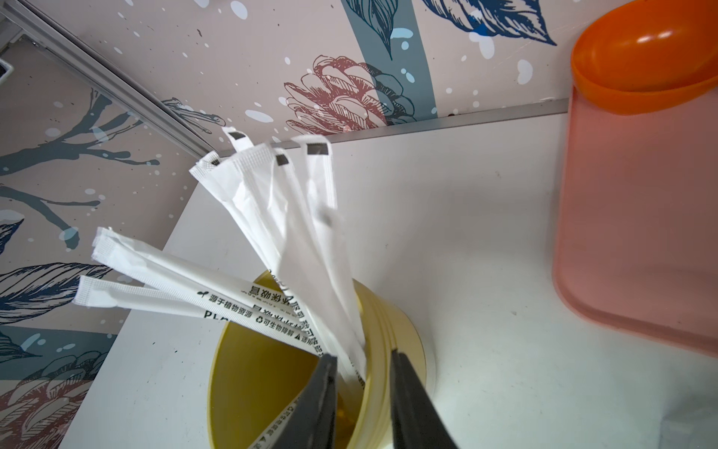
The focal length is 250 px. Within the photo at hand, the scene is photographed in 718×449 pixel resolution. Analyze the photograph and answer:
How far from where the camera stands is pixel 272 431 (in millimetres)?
149

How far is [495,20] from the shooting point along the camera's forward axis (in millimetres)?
285

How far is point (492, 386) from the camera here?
0.715ft

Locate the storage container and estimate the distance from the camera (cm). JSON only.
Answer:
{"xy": [240, 369], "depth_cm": 17.3}

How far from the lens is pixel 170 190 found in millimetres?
652

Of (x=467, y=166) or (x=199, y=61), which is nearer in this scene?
(x=467, y=166)

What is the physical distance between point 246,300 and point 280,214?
0.268 ft

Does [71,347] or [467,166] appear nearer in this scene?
[467,166]

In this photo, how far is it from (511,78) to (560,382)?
32.0 cm

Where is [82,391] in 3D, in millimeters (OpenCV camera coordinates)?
(-595, 337, 538)

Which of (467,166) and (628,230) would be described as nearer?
(628,230)

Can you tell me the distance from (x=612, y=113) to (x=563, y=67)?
3.21 inches

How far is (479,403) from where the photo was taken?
217mm

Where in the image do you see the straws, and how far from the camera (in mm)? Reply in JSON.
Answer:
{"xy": [294, 241], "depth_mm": 110}

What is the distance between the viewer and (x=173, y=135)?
63.4 cm

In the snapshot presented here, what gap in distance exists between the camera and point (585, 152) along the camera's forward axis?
25.6 cm

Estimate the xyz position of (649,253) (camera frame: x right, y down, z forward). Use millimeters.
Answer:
(236, 24, 205)

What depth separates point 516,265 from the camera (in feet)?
0.810

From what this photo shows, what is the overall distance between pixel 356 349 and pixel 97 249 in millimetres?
145
